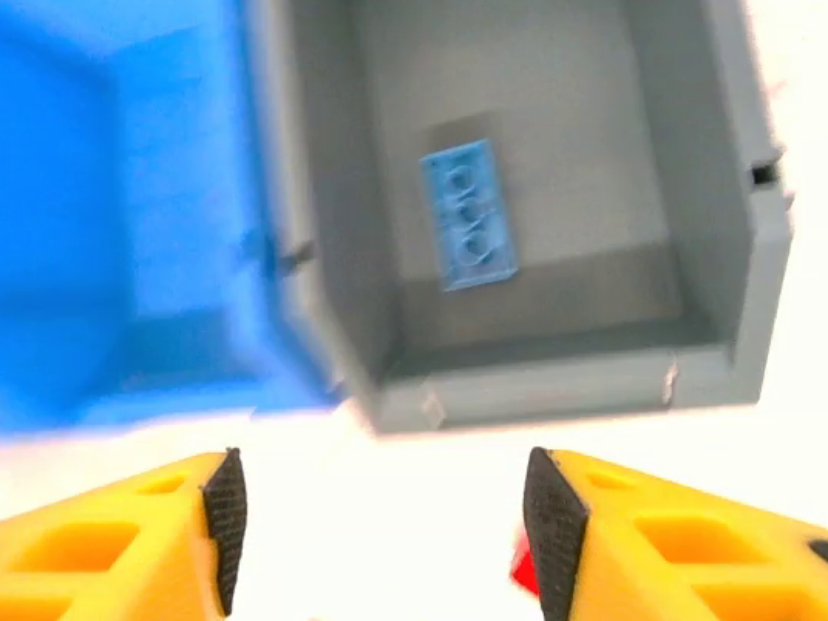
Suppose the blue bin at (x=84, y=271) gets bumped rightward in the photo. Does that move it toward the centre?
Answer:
yes
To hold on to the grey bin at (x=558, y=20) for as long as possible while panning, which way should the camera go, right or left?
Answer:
right
